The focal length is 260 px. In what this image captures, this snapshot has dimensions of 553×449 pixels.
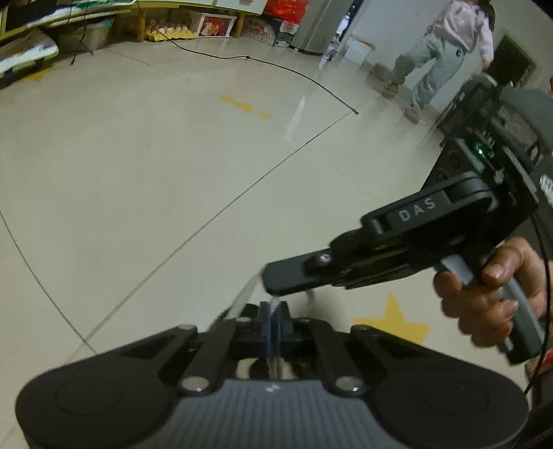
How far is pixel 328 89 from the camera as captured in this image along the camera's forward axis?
1.161 m

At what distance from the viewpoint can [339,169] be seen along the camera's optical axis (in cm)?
59.7

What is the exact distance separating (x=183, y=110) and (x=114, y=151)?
0.218m

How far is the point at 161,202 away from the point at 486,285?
372mm

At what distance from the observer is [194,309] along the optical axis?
26.1 centimetres

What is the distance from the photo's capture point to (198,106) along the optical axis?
564 millimetres

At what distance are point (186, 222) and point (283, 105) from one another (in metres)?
0.581

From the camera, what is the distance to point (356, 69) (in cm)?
244.5

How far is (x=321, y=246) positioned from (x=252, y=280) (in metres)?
0.135

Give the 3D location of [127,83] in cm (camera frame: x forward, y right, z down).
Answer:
(55.1, -39.7, -39.0)

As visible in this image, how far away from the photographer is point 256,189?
1.410ft

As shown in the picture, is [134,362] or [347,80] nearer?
[134,362]

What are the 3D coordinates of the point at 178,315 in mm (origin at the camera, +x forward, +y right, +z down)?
(250, -103, 94)

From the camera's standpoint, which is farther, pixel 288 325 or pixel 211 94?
pixel 211 94

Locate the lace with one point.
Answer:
(247,289)

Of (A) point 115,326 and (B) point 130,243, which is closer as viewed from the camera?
(A) point 115,326

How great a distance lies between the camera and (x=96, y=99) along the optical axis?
0.462 meters

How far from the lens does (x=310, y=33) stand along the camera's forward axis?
170.2 centimetres
